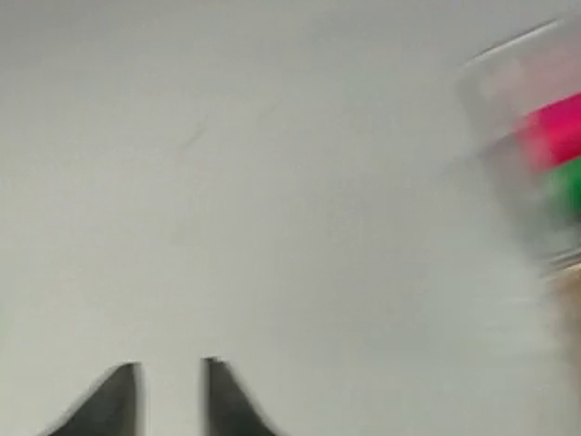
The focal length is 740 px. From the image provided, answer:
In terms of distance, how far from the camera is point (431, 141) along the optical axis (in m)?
0.34

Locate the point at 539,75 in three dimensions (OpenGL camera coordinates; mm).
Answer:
(104, 59, -330)

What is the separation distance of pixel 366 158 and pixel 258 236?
62 millimetres

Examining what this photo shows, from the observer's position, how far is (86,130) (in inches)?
16.46

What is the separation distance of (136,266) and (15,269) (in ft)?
0.27

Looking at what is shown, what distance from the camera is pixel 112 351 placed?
0.37m

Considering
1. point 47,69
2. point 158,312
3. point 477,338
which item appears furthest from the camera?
point 47,69

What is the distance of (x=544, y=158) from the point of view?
11.88 inches

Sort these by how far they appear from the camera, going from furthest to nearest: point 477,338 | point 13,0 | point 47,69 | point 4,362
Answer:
1. point 13,0
2. point 47,69
3. point 4,362
4. point 477,338

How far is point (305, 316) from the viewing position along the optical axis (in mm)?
334

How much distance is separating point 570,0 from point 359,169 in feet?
0.37

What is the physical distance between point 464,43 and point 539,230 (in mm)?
94

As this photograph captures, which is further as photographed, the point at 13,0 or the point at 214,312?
the point at 13,0

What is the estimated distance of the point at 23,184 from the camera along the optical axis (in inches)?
16.71

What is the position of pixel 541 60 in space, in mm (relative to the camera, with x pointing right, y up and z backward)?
(105, 66, -332)

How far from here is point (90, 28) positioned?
441 mm

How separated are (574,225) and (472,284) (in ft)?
0.15

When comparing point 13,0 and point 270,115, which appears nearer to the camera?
point 270,115

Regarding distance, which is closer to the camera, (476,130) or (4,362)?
(476,130)

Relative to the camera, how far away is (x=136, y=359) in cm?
35.9

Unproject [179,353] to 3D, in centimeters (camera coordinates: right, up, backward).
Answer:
(-5.4, -6.6, -35.2)

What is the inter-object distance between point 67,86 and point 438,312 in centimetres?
25.8

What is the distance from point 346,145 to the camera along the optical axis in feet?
1.16
